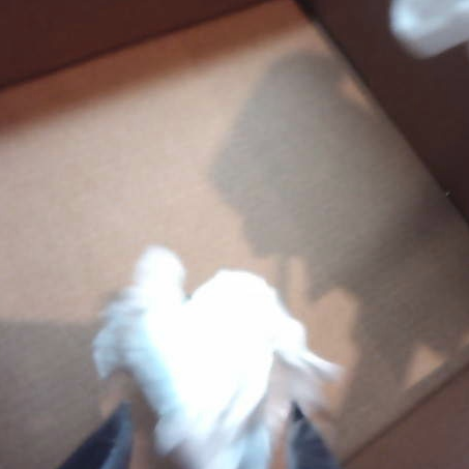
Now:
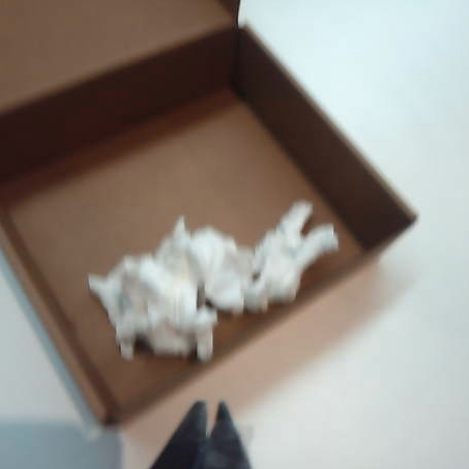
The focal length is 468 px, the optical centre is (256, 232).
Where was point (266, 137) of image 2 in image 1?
[350, 89]
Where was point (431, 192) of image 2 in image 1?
out of view
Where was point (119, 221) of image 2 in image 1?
[84, 227]
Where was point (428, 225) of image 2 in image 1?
out of view
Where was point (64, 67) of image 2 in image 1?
out of view
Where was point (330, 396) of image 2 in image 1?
out of view
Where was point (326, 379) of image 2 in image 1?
out of view
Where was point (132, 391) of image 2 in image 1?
out of view
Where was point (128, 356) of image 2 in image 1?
out of view
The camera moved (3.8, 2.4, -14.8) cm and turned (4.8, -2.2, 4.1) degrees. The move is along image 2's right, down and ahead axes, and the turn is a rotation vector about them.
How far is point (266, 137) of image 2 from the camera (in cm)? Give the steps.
Same point in image 1: (350, 89)
Lens distortion: small
Corrected for the turn = (350, 89) rotated by (-4.8, 2.2, -4.1) degrees = (358, 123)
Disparity in x = 358 − 266 = 92 px
Pixels from centre = 358 − 256 = 102 px
Depth = (focal length × move right − pixels from centre × move ahead) ÷ disparity = (468 × 3.8 − 102 × (-14.8)) ÷ 92 = (1778.4 − (-1509.6)) ÷ 92 = 3288 ÷ 92 = 35.7 cm
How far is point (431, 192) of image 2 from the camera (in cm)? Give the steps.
Same point in image 1: out of view, so can't triangulate
Depth ≈ 36.4 cm
